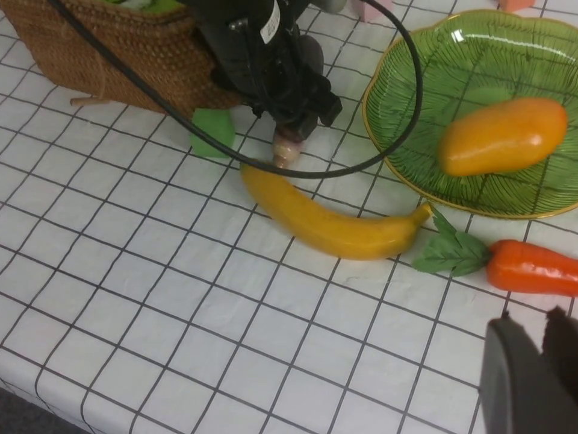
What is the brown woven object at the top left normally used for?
It is a basket, normally used for holding or carrying things.
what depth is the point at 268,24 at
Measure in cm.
38.0 cm.
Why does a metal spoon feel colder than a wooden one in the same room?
Metal conducts heat away from your hand faster than wood does.
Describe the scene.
A black robot gripper with a cable reaches over a white tiled surface. A banana and a carrot with green leaves lie on the tiles, and a green bowl at the upper right holds an orange-yellow fruit. A brown woven basket stands at the top left, and dark gripper-like parts show at the lower right.
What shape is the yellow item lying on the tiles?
It is long and slightly curved, narrowing to a stem at one end.
